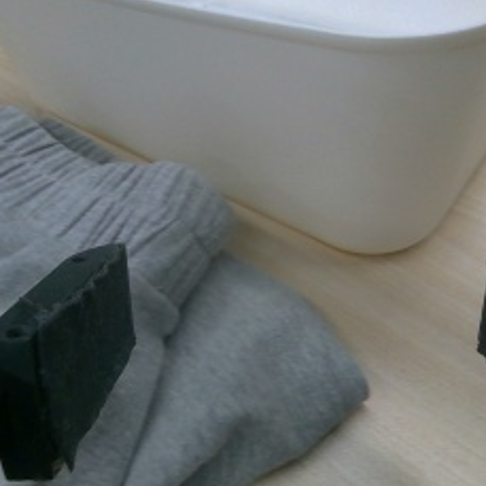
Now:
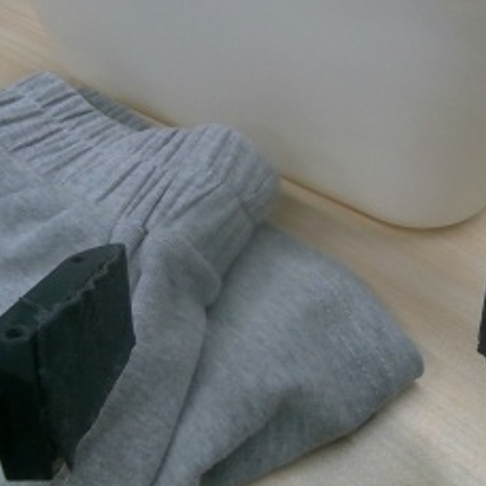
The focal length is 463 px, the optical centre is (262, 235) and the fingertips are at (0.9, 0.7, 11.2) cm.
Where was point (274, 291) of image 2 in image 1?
[229, 321]
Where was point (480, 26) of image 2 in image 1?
[407, 76]
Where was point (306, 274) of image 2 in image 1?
[259, 304]
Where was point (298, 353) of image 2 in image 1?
[248, 382]
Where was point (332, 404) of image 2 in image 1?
[281, 430]
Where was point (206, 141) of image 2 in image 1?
[161, 179]
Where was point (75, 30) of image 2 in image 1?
[39, 63]
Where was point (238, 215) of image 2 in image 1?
[193, 249]
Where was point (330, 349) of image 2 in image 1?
[280, 376]
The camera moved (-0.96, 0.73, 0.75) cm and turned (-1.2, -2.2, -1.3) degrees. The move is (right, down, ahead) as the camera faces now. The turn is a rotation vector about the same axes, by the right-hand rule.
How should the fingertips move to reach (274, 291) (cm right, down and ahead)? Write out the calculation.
Same point in image 1: (229, 321)
Lens distortion: small
Corrected for the turn = (229, 321) rotated by (1.2, 2.2, 1.3) degrees = (245, 310)
Disparity in x = 245 − 274 = -29 px
Pixels from centre = 245 − 262 = -17 px
Depth = (focal length × move right − pixels from centre × move ahead) / disparity = (463 × (-0.96) − (-17) × 0.75) / (-29) = (-444.48 − (-12.75)) / (-29) = -431.73 / (-29) = 14.9 cm
Right of the camera = (x − centre x) × depth / focal length = (274 − 262) × 14.9 / 463 = 0.4 cm
Down from the camera = (y − centre y) × depth / focal length = (291 − 235) × 14.9 / 463 = 1.8 cm
Offset = (right, down, depth) − fingertips = (0.4, 1.8, 14.9) − (0.9, 0.7, 11.2) = (-0.5, 1.1, 3.7) cm
Between the fingers? no
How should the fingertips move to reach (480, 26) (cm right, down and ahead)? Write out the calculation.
Same point in image 1: (407, 76)
Lens distortion: small
Corrected for the turn = (407, 76) rotated by (1.2, 2.2, 1.3) degrees = (432, 67)
Disparity in x = 432 − 480 = -48 px
Pixels from centre = 432 − 262 = 170 px
Depth = (focal length × move right − pixels from centre × move ahead) / disparity = (463 × (-0.96) − 170 × 0.75) / (-48) = (-444.48 − 127.5) / (-48) = -571.98 / (-48) = 11.9 cm
Right of the camera = (x − centre x) × depth / focal length = (480 − 262) × 11.9 / 463 = 5.6 cm
Down from the camera = (y − centre y) × depth / focal length = (26 − 235) × 11.9 / 463 = -5.4 cm
Offset = (right, down, depth) − fingertips = (5.6, -5.4, 11.9) − (0.9, 0.7, 11.2) = (4.7, -6.1, 0.7) cm
Between the fingers? no
